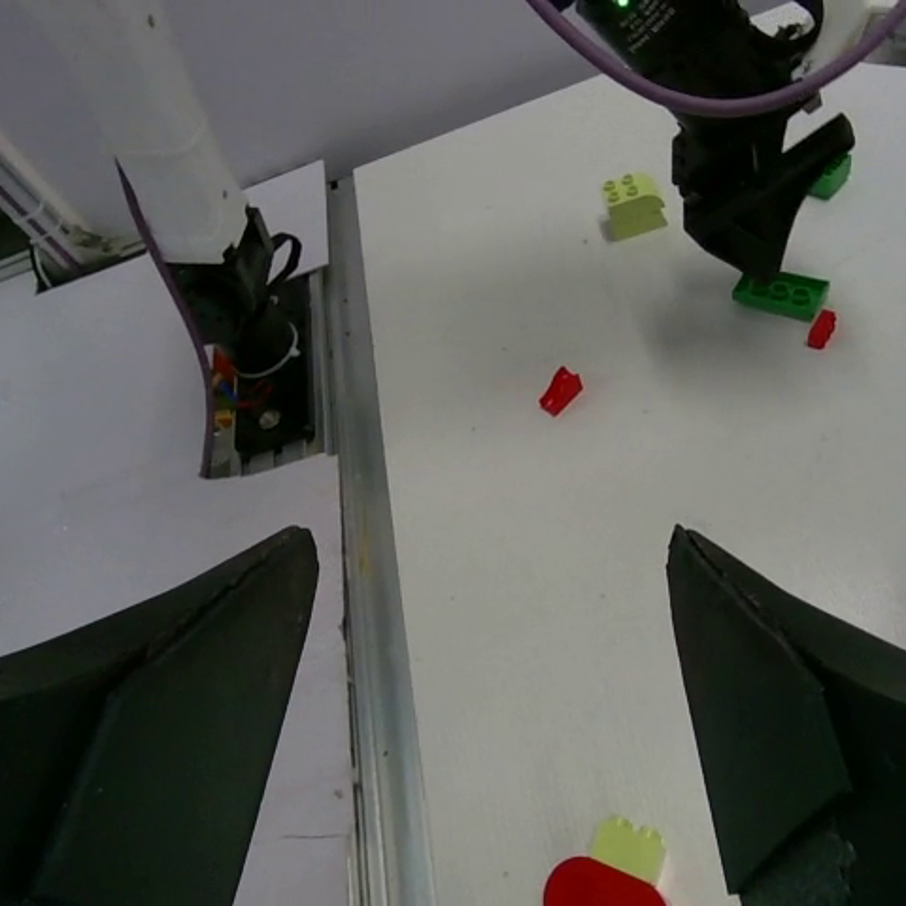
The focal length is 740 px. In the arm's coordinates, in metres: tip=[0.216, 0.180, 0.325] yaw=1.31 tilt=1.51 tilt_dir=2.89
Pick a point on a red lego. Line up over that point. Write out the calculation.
Red lego: at (563, 391)
Where the gripper would land: (648, 821)
Error right in the picture ≈ -0.034 m
Error up in the picture ≈ 0.295 m
Picture right, in the arm's axes = (cos(yaw), sin(yaw)) = (cos(1.31), sin(1.31)) = (0.258, 0.966)
Picture up, in the arm's axes = (-sin(yaw), cos(yaw)) = (-0.966, 0.258)
Move = error right * picture right + error up * picture up = -0.034 * (0.258, 0.966) + 0.295 * (-0.966, 0.258) = (-0.294, 0.043) m
Target = tip + move = (0.216, 0.180) + (-0.294, 0.043) = (-0.078, 0.223) m
Distance to move = sqrt((-0.294)^2 + 0.043^2) = 0.297 m
Lined up already (within 0.02 m)? 0.297 >= 0.02, so no
